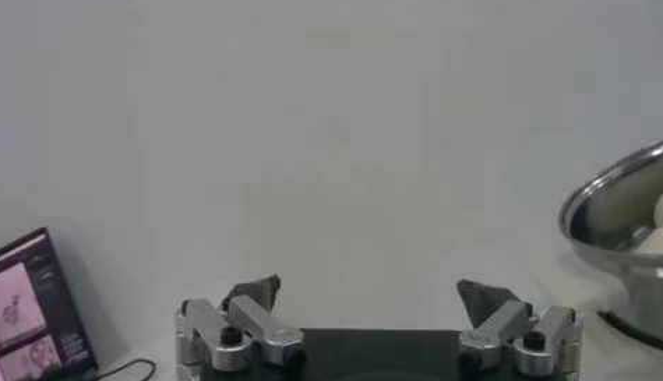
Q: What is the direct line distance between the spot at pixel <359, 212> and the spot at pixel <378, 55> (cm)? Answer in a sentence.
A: The distance separating the spot at pixel <359, 212> and the spot at pixel <378, 55> is roughly 24.3 cm.
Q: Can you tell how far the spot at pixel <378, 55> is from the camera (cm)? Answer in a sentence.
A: The spot at pixel <378, 55> lies at roughly 68.4 cm from the camera.
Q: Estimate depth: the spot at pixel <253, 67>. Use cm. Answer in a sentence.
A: The camera depth at the spot at pixel <253, 67> is 72.0 cm.
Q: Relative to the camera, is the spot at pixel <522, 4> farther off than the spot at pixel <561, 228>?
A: Yep
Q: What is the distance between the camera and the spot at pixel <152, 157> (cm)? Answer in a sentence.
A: The estimated depth of the spot at pixel <152, 157> from the camera is 77.2 cm.
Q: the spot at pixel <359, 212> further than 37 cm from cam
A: Yep
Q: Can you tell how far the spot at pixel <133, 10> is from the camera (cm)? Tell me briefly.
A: The depth of the spot at pixel <133, 10> is 73.9 cm.
